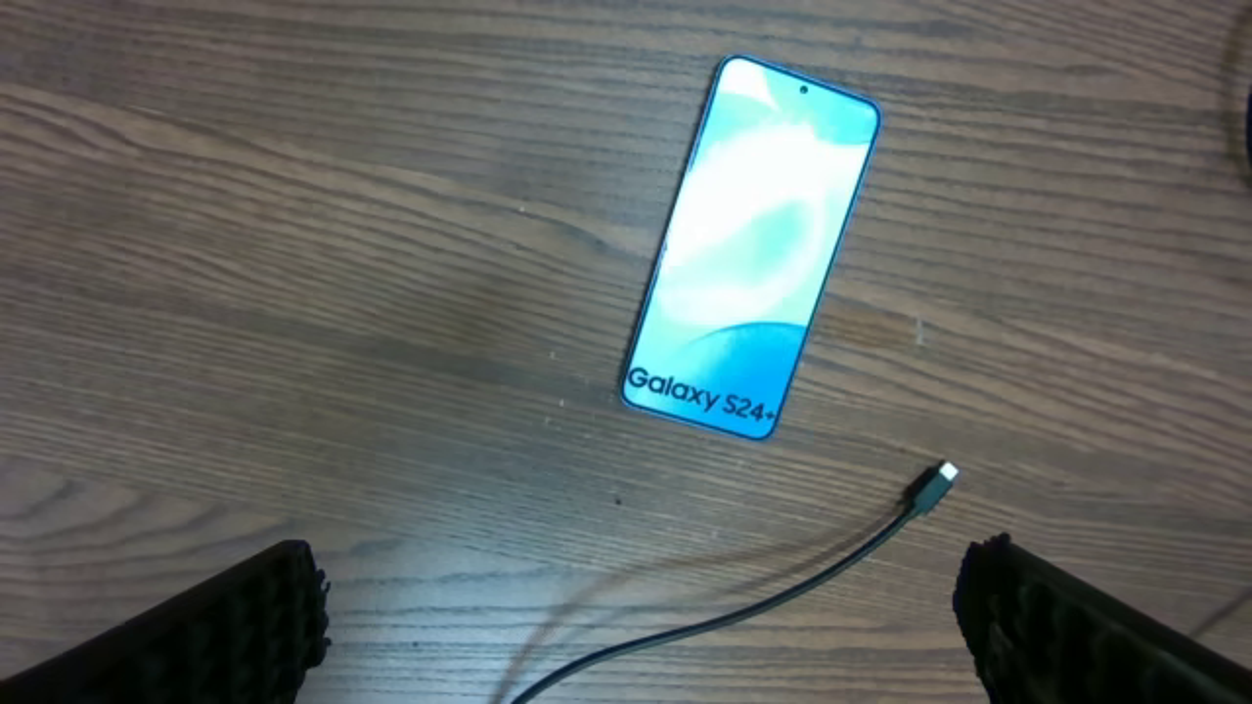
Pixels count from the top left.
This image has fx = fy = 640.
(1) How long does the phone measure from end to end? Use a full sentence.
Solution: The estimated length of the phone is 15.8 centimeters.
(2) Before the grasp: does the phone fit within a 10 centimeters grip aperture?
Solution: Yes
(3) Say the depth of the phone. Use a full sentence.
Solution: The picture puts the phone at a depth of 27.0 centimeters.
